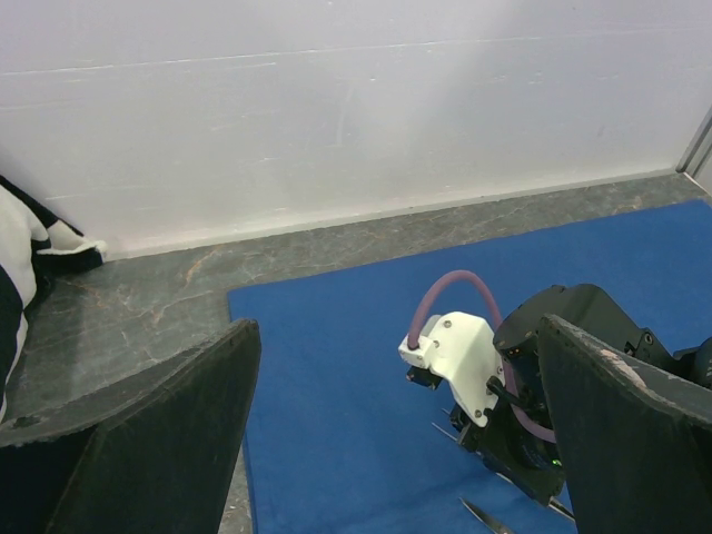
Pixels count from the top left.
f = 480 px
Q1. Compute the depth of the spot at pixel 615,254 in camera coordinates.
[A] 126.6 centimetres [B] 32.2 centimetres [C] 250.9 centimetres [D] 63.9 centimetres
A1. [D]

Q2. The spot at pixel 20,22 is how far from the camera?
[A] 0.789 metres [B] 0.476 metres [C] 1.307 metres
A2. [B]

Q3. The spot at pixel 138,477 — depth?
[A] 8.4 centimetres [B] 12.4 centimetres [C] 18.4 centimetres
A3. [A]

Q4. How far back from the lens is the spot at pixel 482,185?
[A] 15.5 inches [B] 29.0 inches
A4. [B]

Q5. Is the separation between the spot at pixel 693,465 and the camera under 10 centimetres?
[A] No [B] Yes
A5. [B]

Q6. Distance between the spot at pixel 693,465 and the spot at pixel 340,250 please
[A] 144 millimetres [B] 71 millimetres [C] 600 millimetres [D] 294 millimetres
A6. [C]

